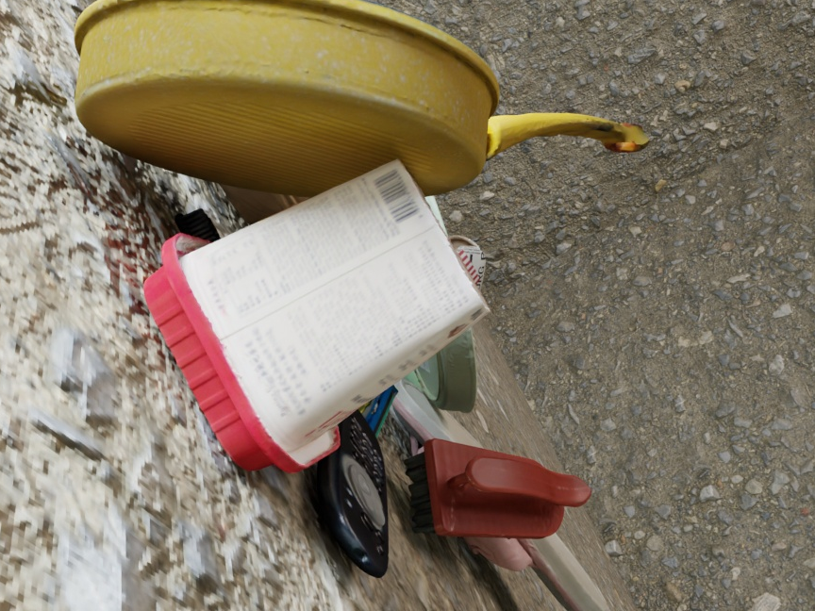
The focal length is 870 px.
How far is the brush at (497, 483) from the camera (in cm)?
60.9
